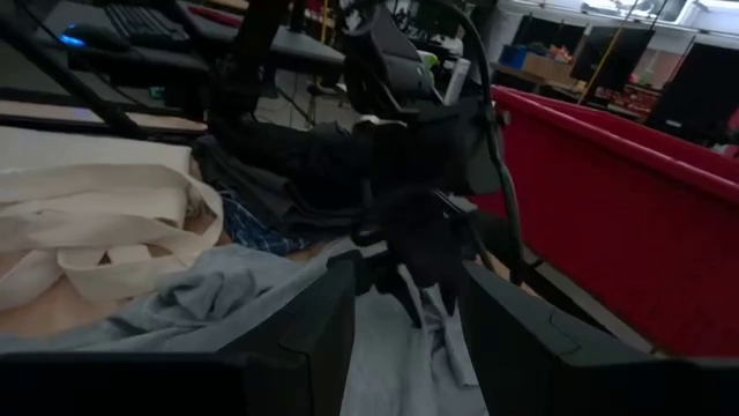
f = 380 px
[request] What is the distance between pixel [671, 329] and pixel [252, 141], measured point to point? (in centimeters)
[reply] 57.1
[request] What is the distance between pixel [150, 329] and pixel [680, 118], measured point to point? (in centimeters)
[reply] 352.2
[request] What is the distance between pixel [358, 396] and pixel [314, 143], measured point to point? (in centimeters)
[reply] 31.2
[request] Work out how far pixel [285, 163] is from the camera's viewpoint. (in centimeters)
[reply] 46.2
[request] Camera distance of pixel [358, 396]? (in centimeters)
[reply] 33.5
[request] Please report the distance between the lens and pixel [314, 143]. (in centimeters)
[reply] 50.0
